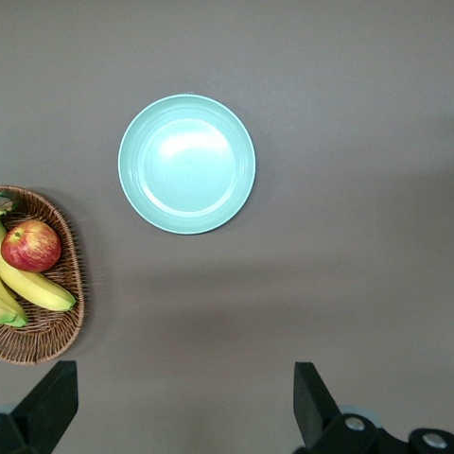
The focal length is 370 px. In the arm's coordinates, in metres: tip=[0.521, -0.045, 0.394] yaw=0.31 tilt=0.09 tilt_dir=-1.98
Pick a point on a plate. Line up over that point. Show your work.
Plate: pixel (186, 155)
Going straight down, the gripper lands at: (219, 230)
Error right in the picture: about -0.047 m
Error up in the picture: about 0.113 m
Picture right, in the arm's axes = (cos(yaw), sin(yaw)) = (cos(0.31), sin(0.31)) = (0.952, 0.305)
Picture up, in the arm's axes = (-sin(yaw), cos(yaw)) = (-0.305, 0.952)
Move = error right * picture right + error up * picture up = -0.047 * (0.952, 0.305) + 0.113 * (-0.305, 0.952) = (-0.079, 0.093) m
New position = tip + move = (0.521, -0.045) + (-0.079, 0.093) = (0.442, 0.048) m
Length of the move = sqrt((-0.079)^2 + 0.093^2) = 0.122 m
Lined up before moving (within 0.02 m)? 0.122 >= 0.02, so no
